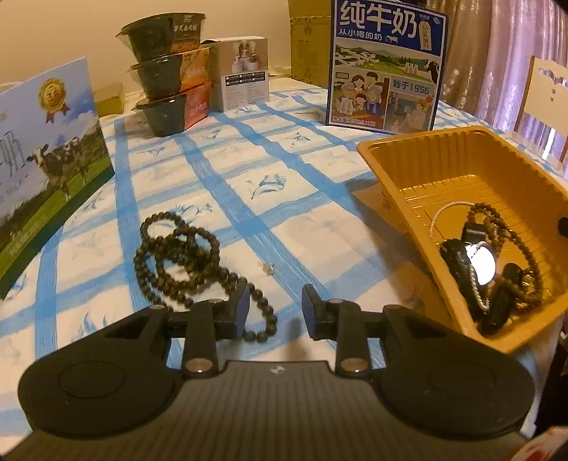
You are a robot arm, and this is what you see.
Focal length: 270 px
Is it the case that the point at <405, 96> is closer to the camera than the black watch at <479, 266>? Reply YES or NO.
NO
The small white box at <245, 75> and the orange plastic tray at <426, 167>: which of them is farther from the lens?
The small white box is deeper.
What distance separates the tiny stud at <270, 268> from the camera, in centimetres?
It's 22.6 cm away.
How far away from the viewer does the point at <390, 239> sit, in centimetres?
Estimated at 24.9 cm.
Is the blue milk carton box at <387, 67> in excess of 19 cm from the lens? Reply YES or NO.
YES
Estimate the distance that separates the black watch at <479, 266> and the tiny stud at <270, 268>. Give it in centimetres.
approx 18.3 cm
